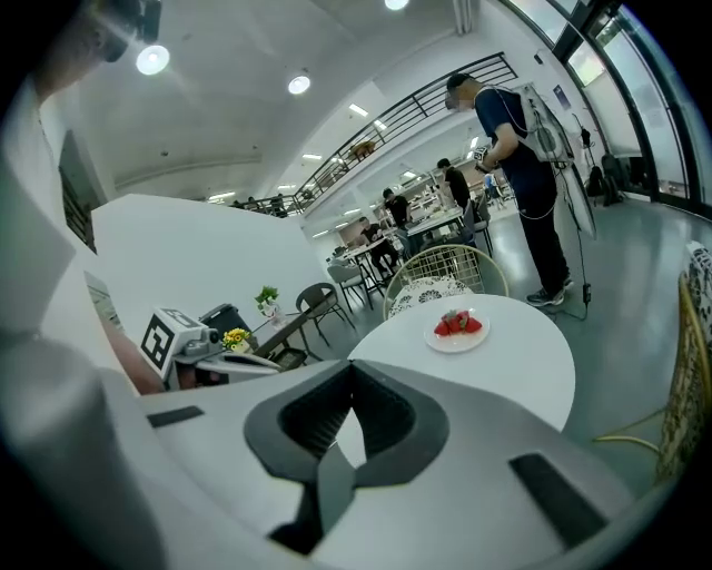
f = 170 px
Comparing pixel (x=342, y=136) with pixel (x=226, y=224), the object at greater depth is pixel (x=342, y=136).
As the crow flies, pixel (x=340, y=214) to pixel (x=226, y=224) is 347 cm.
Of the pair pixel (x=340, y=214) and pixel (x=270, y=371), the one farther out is pixel (x=340, y=214).
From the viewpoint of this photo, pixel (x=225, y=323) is 185 cm away.
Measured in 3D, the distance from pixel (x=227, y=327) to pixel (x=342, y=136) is 564 cm.
